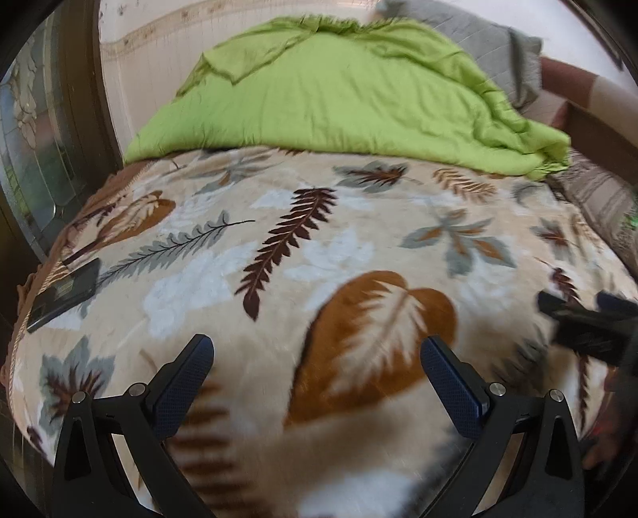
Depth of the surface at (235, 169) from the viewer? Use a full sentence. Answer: The distance from the camera to the surface at (235, 169) comes out to 16.0 inches.
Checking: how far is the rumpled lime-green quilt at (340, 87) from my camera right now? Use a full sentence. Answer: The distance from the camera to the rumpled lime-green quilt at (340, 87) is 18.1 inches.
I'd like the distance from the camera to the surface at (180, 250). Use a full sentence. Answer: The camera sees the surface at (180, 250) at a depth of 9.9 inches.
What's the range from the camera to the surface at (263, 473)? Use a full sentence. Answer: Seen from the camera, the surface at (263, 473) lies at a depth of 4.2 inches.
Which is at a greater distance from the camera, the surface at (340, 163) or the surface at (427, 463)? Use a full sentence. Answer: Out of the surface at (340, 163) and the surface at (427, 463), the one further from the camera is the surface at (340, 163).
